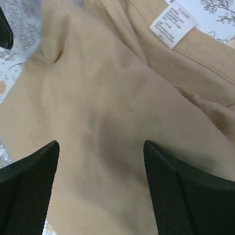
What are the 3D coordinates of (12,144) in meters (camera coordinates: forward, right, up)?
(0.226, -0.129, -0.033)

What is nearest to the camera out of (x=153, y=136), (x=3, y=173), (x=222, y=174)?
(x=3, y=173)

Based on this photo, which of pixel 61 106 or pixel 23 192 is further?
pixel 61 106

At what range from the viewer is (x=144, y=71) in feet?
0.46

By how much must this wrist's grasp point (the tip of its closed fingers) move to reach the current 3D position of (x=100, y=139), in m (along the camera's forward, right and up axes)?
(0.023, -0.002, 0.001)

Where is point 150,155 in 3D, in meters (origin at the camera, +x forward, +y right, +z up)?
(0.128, 0.022, -0.025)

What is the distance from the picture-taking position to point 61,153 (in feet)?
0.65

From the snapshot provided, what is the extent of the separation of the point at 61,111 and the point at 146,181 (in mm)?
106

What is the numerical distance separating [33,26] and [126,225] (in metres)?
0.26

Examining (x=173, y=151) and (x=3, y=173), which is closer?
(x=3, y=173)

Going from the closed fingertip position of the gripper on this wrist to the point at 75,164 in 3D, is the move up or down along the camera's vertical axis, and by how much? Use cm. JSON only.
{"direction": "down", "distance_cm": 2.6}

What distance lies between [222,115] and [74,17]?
141 mm

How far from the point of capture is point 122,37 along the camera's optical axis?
0.607 ft

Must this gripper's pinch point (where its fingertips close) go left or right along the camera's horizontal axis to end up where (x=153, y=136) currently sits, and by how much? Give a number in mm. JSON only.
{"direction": "right", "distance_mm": 39}

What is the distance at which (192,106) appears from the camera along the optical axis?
5.16 inches

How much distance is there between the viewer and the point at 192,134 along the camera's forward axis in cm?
12.7

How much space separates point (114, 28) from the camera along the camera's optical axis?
188mm

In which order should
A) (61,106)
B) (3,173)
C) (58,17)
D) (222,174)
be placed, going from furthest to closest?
(61,106) → (58,17) → (222,174) → (3,173)

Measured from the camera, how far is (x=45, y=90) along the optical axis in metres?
0.21

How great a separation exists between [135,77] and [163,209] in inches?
3.42

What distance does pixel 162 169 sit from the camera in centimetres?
10.2

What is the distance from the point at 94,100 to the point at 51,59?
2.94 inches

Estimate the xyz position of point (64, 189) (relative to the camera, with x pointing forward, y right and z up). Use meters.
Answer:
(0.196, -0.055, -0.075)

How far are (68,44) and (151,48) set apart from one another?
0.08 meters

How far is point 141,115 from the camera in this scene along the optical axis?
143 mm

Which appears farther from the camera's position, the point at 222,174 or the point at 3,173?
the point at 222,174

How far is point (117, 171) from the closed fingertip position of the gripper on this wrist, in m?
0.04
